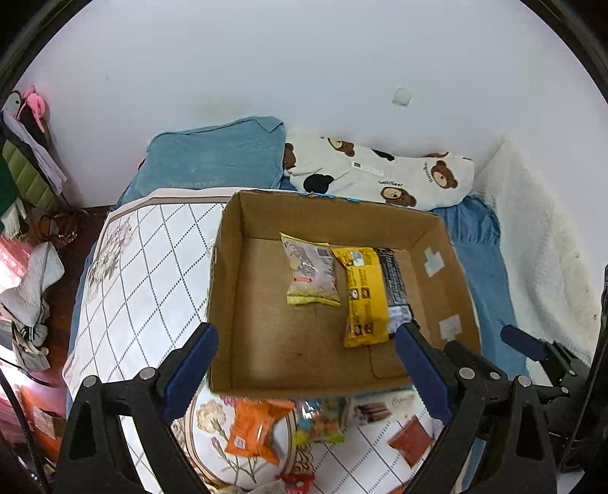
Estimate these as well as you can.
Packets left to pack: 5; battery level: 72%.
(1) Tell me the distance between the camera and point (210, 116). (Unit: millimeters)
Solution: 857
(2) By what amount is point (390, 122) deeper than the pale snack bag at (310, 276)? (Unit: millimeters)
Solution: 588
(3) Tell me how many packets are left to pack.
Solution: There are 5 packets left to pack.
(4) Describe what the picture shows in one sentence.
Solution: An open cardboard box holding a few snack packets sits on a white quilted cover on a bed, with more packets lying in front of it and black robotic gripper parts with blue pads at the edge of the view.
(5) What's the distance to the yellow-and-black packet at (371, 295) from the camera position? (Unit: millimeters)
Solution: 308
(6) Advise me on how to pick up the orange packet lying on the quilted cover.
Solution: Grip it gently by an edge so that the contents are not crushed.
